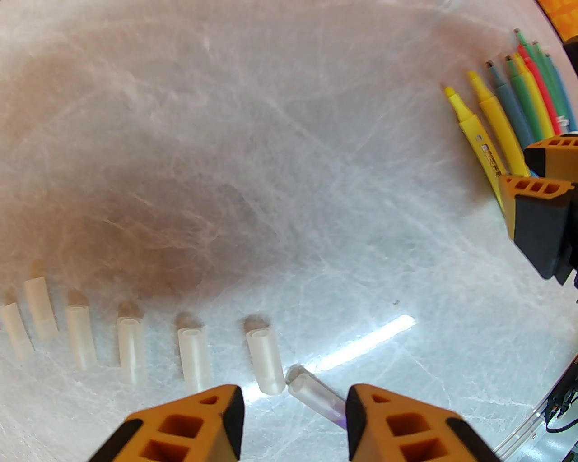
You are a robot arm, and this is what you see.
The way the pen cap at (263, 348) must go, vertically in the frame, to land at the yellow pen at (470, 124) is up.
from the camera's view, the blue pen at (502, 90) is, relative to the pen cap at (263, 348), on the right.
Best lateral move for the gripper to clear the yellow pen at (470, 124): left.
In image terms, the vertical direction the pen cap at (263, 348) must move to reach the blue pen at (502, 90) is up.
